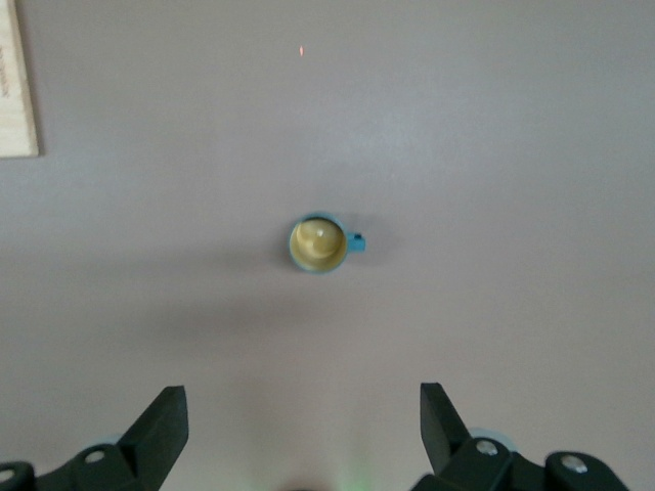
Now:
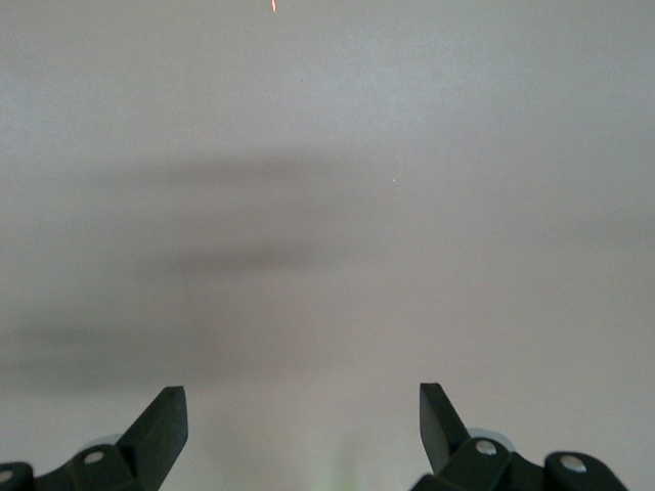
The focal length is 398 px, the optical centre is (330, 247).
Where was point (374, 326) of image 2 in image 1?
[382, 296]
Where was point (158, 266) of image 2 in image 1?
[209, 246]
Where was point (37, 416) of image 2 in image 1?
[101, 378]
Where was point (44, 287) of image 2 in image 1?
[119, 264]
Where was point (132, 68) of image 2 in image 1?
[200, 94]
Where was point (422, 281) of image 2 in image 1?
[420, 257]
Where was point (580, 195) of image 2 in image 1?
[544, 184]
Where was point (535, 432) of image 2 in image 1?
[529, 397]
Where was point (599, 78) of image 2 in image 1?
[547, 94]
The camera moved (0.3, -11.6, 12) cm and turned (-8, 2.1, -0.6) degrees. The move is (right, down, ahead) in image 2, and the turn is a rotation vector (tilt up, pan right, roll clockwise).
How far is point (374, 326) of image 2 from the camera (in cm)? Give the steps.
In image 1: (382, 296)
Lens distortion: small
Without the rotation = (382, 296) rotated by (8, -2.1, 0.6) degrees = (367, 241)
Disparity in y = 241 - 326 = -85 px
Pixels from centre = 241 - 247 = -6 px
Depth = (focal length × move down - pixels from centre × move ahead) / disparity = (398 × (-11.6) - (-6) × 12) / (-85) = (-4616.8 - (-72)) / (-85) = -4544.8 / (-85) = 53.5 cm
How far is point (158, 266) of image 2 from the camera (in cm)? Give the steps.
In image 1: (209, 246)
Lens distortion: small
Without the rotation = (209, 246) rotated by (8, -2.1, 0.6) degrees = (192, 188)
Disparity in y = 188 - 266 = -78 px
Pixels from centre = 188 - 247 = -59 px
Depth = (focal length × move down - pixels from centre × move ahead) / disparity = (398 × (-11.6) - (-59) × 12) / (-78) = (-4616.8 - (-708)) / (-78) = -3908.8 / (-78) = 50.1 cm
